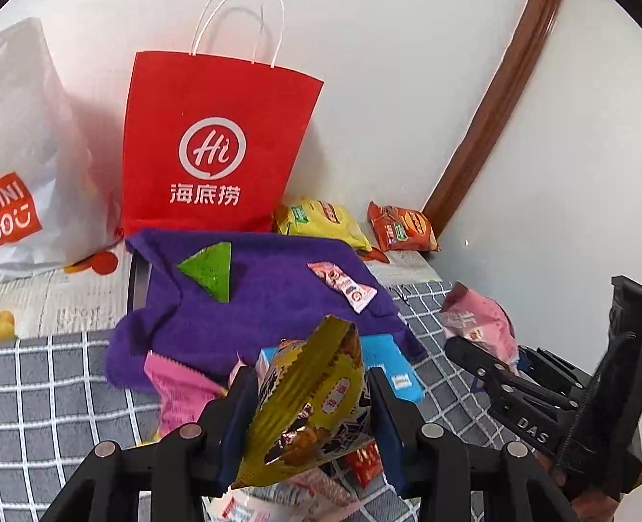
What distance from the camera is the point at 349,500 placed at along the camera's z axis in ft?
0.62

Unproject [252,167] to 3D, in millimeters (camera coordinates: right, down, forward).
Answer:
(-88, -125, 375)

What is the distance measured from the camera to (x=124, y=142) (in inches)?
10.67

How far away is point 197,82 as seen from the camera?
26.9 centimetres

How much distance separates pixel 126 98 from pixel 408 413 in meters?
0.47

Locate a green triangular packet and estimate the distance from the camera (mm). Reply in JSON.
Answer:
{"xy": [212, 273], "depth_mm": 334}

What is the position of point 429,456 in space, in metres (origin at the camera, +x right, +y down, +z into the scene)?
(0.029, 0.049, 0.061)

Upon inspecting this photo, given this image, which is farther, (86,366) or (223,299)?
(223,299)

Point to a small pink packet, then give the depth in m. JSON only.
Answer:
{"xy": [347, 285], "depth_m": 0.416}

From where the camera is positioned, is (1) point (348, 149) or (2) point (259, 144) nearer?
(2) point (259, 144)

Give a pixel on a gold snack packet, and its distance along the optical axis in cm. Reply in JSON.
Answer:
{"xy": [311, 398], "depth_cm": 8.4}

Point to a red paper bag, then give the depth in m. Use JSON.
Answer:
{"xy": [214, 147], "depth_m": 0.334}

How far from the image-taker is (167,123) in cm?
28.5

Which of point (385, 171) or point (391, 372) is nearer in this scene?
point (391, 372)

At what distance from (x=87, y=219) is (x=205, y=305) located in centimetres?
19.7

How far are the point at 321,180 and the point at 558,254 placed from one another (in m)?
0.53

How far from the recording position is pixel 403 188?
0.69 metres

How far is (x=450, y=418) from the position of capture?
325mm

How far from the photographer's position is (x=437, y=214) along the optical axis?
0.74 meters

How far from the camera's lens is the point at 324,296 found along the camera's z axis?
0.42 m

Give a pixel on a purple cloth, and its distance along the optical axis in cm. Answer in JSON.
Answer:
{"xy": [258, 297], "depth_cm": 37.4}

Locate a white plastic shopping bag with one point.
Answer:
(7, 167)

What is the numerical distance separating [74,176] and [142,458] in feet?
1.11
